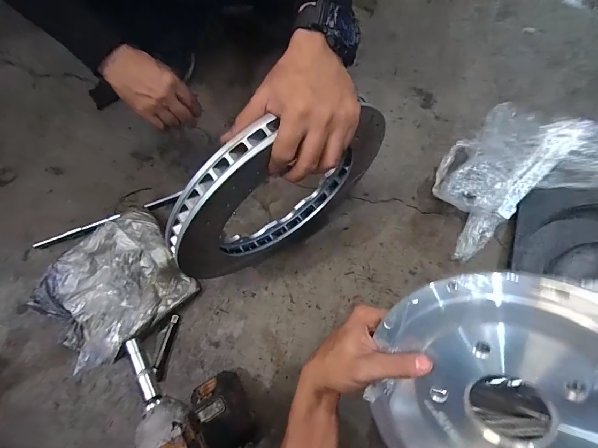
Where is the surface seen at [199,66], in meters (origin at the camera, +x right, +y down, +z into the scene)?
(-0.279, -0.444, 0.898)

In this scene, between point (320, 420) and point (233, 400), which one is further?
point (233, 400)

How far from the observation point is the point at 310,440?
1.078ft

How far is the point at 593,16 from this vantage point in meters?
0.815

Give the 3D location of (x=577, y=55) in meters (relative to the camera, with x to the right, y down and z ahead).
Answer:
(0.677, -0.410, 0.776)

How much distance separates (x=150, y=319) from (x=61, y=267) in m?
0.219

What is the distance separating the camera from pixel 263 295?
0.653 meters

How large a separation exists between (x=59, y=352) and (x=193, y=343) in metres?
0.277

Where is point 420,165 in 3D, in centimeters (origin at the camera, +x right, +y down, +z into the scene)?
(27.4, -13.1, 72.0)

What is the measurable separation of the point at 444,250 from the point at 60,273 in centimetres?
77.0

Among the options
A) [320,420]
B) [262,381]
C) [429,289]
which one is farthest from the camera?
[262,381]

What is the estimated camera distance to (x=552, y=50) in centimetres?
78.7

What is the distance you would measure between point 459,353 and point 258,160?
0.283m

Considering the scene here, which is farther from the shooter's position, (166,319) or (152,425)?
(166,319)

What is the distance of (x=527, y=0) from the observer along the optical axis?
2.793 feet

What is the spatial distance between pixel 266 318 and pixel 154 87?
45.7cm

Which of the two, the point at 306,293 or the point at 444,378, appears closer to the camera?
the point at 444,378

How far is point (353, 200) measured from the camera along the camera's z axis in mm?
702

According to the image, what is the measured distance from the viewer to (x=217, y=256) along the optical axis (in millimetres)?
486

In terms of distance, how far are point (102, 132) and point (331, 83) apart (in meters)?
0.692

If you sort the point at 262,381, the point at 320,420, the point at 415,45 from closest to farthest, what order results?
the point at 320,420
the point at 262,381
the point at 415,45

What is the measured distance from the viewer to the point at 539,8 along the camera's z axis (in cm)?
83.9

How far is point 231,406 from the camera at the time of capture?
1.710ft
